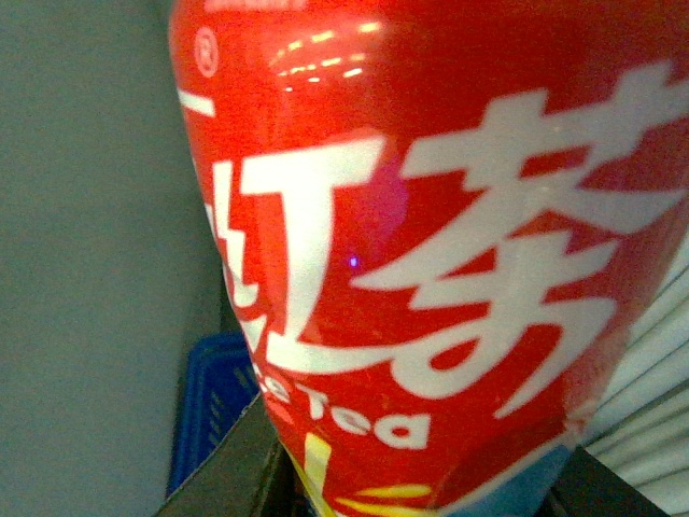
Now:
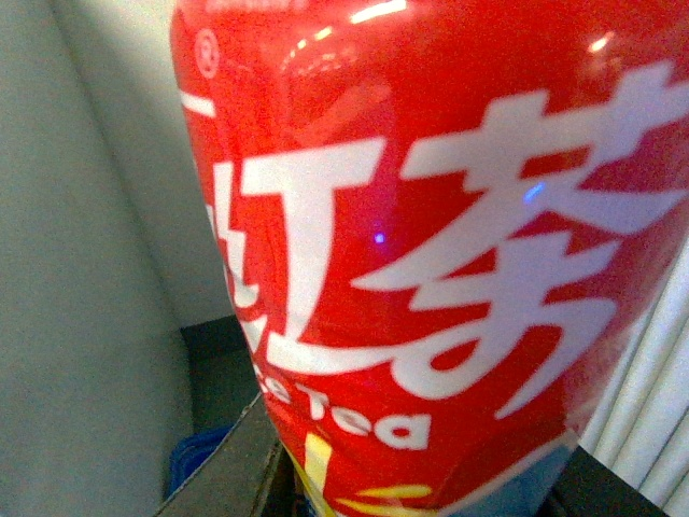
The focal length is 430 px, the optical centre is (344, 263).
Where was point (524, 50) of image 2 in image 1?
moved
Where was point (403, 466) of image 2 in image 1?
moved
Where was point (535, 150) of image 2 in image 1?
moved
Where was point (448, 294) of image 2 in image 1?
moved
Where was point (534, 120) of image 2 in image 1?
moved
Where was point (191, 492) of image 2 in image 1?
on the gripper
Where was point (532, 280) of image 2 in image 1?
moved
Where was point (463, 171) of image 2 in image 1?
moved
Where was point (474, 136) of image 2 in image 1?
moved
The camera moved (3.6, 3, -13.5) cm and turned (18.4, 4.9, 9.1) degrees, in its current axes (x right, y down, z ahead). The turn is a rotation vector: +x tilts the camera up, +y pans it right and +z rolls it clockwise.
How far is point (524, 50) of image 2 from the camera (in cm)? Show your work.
Match in image 1: it moved, so can't triangulate
Estimated depth: about 4.6 cm
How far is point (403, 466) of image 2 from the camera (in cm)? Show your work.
Match in image 1: it moved, so can't triangulate
Estimated depth: about 6.4 cm
